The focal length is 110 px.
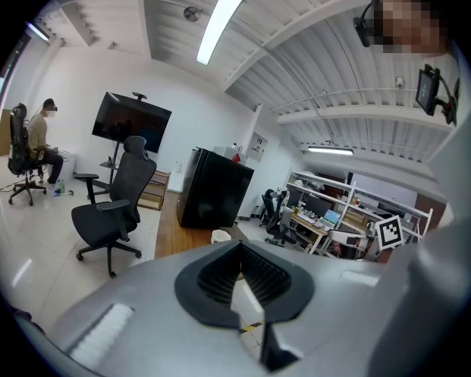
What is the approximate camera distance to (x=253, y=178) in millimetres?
2710

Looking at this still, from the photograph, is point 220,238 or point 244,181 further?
point 244,181

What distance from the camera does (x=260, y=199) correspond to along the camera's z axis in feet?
10.31

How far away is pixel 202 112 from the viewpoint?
1912 millimetres

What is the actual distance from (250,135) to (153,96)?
2.06 meters

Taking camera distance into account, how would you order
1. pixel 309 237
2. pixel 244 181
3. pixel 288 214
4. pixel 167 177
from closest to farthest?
pixel 244 181 → pixel 288 214 → pixel 167 177 → pixel 309 237

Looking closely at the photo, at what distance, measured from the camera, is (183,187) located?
73.4 centimetres

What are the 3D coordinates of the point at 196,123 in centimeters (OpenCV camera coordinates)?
(-73.8, -124.1, 193.7)

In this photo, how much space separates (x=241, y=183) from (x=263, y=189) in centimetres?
236.5

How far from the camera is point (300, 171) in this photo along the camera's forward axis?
12.420 feet

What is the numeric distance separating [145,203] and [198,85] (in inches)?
96.55

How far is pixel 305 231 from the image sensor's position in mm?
2969

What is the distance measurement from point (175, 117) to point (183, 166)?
93.6 centimetres

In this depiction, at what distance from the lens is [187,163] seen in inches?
82.25

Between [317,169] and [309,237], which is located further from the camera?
[317,169]

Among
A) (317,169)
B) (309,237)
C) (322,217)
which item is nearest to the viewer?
(322,217)

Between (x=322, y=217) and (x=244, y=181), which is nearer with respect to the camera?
(x=244, y=181)

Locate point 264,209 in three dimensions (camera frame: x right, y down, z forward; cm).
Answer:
(87.4, 64.8, 338.8)

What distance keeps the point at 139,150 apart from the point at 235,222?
7.546 ft

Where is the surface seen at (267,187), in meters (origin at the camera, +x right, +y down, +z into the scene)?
(0.868, -0.019, 3.049)

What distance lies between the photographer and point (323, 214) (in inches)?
85.46

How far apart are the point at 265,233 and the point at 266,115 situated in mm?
2797

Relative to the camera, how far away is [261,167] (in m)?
2.71
